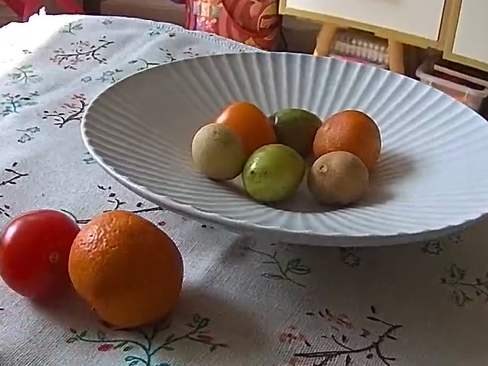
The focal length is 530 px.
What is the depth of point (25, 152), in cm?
28.0
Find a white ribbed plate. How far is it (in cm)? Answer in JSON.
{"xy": [446, 168], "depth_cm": 25.1}
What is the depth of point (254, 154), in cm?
24.1
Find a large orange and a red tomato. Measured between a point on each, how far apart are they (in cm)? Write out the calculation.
Large orange: pixel (124, 264), depth ~ 17.0 cm
Red tomato: pixel (33, 249), depth ~ 18.5 cm
Gap in the image plane ~ 3.9 cm
Depth gap = 18.5 - 17.0 = 1.5 cm
Total distance = sqrt(gap in the image plane**2 + depth gap**2) = sqrt(3.9**2 + 1.5**2) = 4.2 cm
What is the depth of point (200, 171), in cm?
25.2
